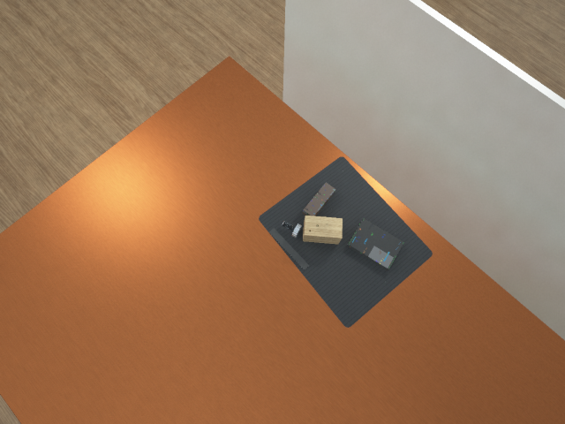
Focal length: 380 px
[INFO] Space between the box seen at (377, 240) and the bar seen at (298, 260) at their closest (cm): 12 cm
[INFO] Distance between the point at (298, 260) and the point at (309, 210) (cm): 14 cm
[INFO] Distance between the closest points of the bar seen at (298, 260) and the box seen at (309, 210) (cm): 9 cm
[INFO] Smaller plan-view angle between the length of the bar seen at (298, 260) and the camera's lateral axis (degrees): 48 deg
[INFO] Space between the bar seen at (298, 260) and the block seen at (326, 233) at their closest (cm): 3 cm
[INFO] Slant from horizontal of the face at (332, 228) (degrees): 1 deg
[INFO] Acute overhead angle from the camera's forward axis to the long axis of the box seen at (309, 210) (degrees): 36 deg
